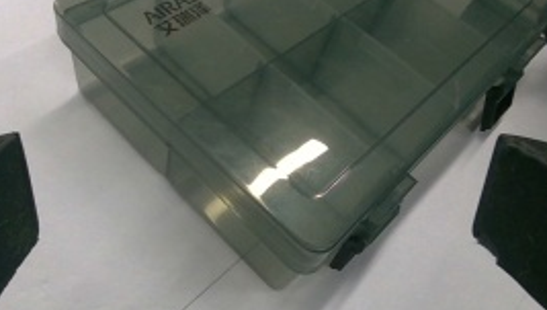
Seen from the camera, the spot at (314,206) lies at a depth of 142mm.
In the comparison between the spot at (441,9) and the spot at (11,265), the closer to the camera is the spot at (11,265).
For the spot at (140,58) versus the spot at (265,218), the deeper object is the spot at (140,58).
The spot at (498,167) lies at roughly 88mm from the camera.
The camera is separated from the spot at (359,194) by 149mm.
